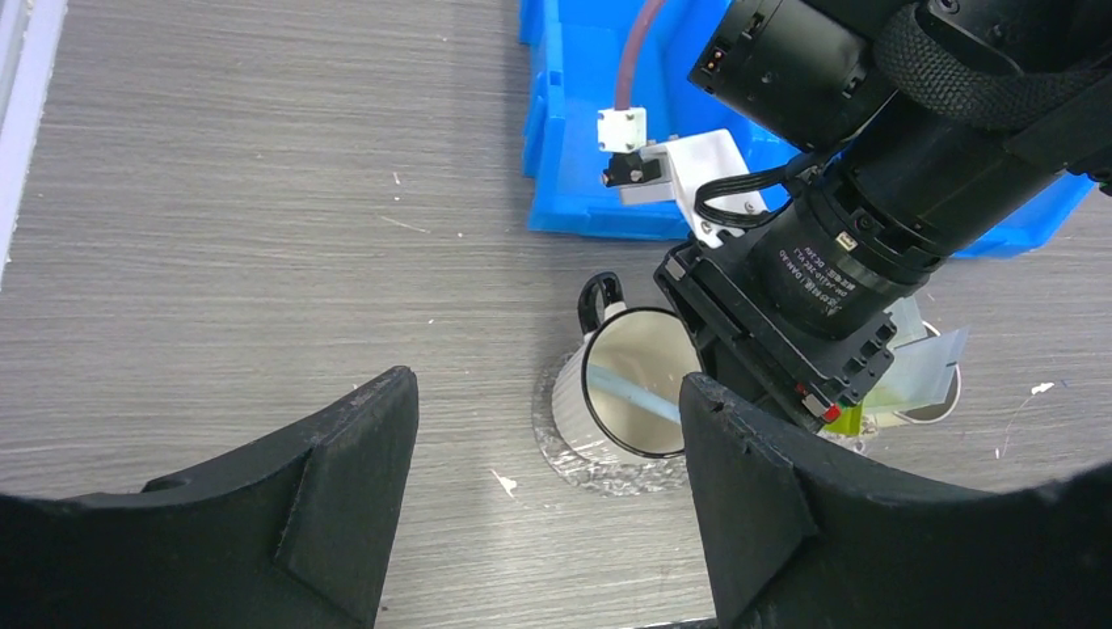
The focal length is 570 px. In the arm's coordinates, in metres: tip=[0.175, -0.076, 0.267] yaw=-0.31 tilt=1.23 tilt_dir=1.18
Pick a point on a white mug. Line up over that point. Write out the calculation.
White mug: at (615, 392)
Spot straight below the gripper: (466, 471)
Gap right in the picture: about 0.075 m
Gap up in the picture: about 0.037 m
Picture right, in the arm's axes = (cos(yaw), sin(yaw)) = (cos(-0.31), sin(-0.31)) = (0.952, -0.305)
Picture up, in the arm's axes = (-sin(yaw), cos(yaw)) = (0.305, 0.952)
Move = gap right * picture right + gap up * picture up = 0.075 * (0.952, -0.305) + 0.037 * (0.305, 0.952) = (0.083, 0.012) m
New position = tip + move = (0.175, -0.076) + (0.083, 0.012) = (0.258, -0.064) m
Length of the move = sqrt(0.083^2 + 0.012^2) = 0.084 m
Lined up to begin with (within 0.02 m)? 0.084 >= 0.02, so no
